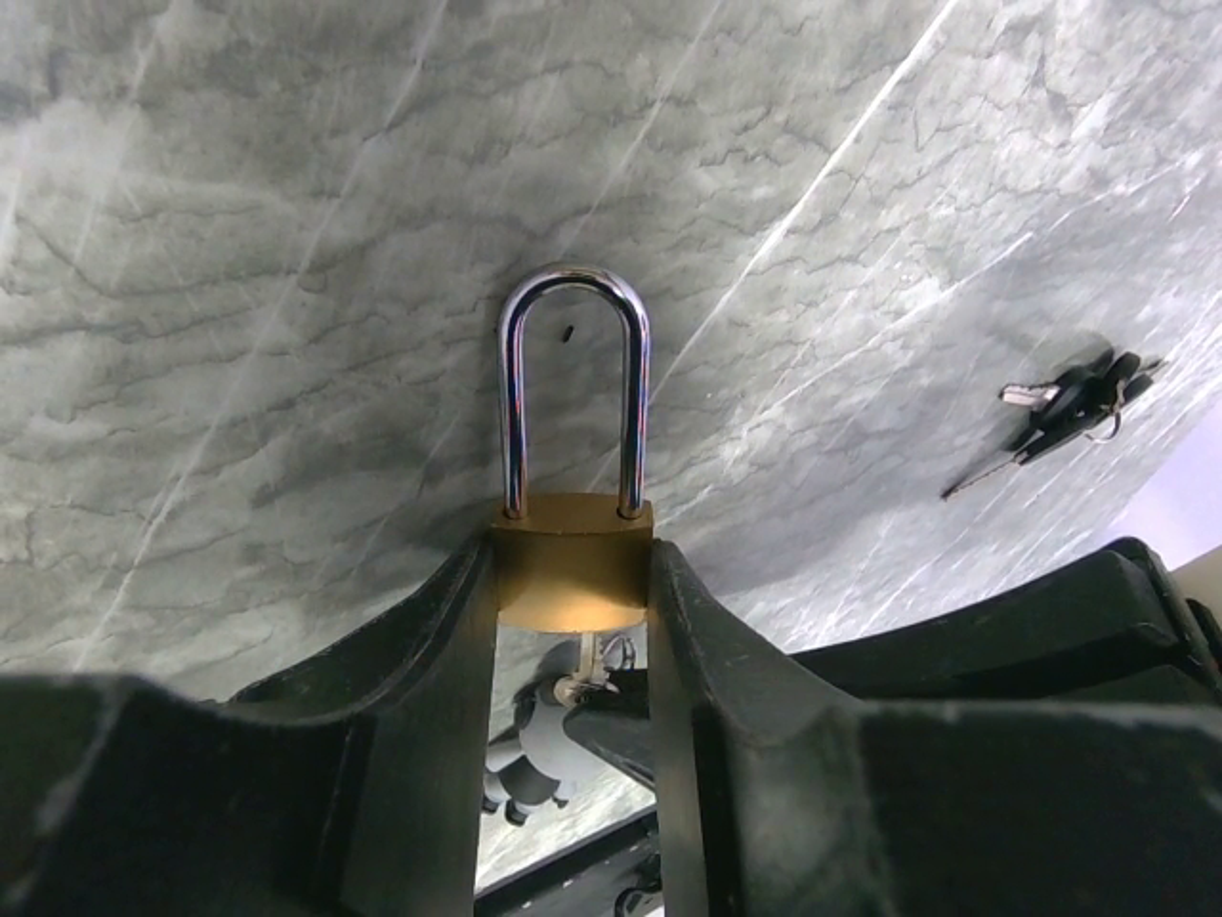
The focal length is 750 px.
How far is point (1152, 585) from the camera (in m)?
0.146
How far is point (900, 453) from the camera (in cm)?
23.4
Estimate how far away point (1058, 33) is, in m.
0.147
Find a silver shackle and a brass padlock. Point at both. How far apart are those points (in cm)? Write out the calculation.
Silver shackle: pixel (548, 277), depth ~ 11.5 cm
Brass padlock: pixel (569, 549), depth ~ 13.4 cm
Gap across the image ~ 4.4 cm
Depth gap = 13.4 - 11.5 = 1.9 cm
Distance = sqrt(gap across the image**2 + depth gap**2) = sqrt(4.4**2 + 1.9**2) = 4.8 cm
